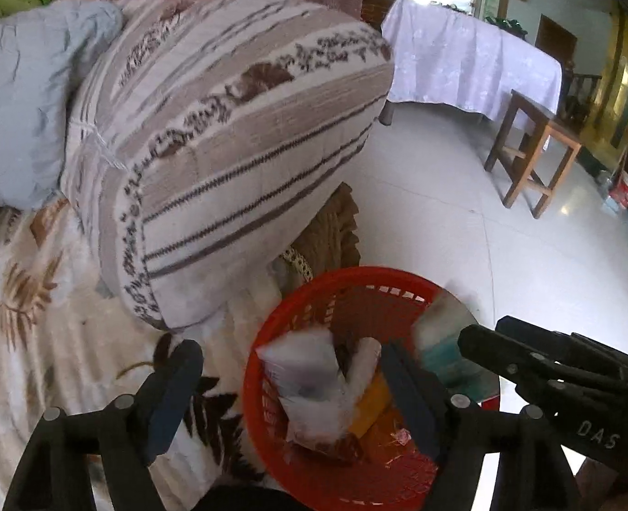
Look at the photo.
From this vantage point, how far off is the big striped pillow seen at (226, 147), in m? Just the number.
0.143
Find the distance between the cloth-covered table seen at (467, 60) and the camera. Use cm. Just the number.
97.8
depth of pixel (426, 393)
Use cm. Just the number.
7.7
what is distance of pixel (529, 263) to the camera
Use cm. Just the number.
85.7
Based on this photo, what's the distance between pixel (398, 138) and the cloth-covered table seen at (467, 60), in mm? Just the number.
594
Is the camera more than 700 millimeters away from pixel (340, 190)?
No
